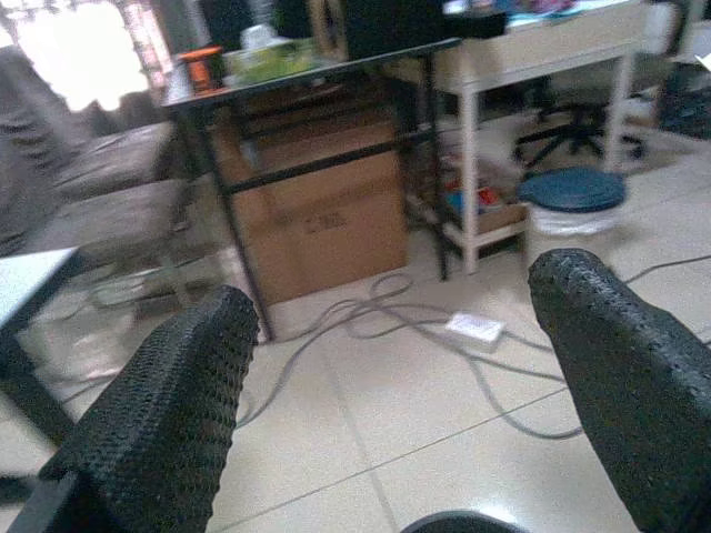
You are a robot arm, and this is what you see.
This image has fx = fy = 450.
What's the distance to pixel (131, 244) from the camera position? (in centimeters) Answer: 110 cm
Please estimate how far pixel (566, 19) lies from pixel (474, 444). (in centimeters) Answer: 108 cm
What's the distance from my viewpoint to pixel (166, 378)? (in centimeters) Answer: 7 cm
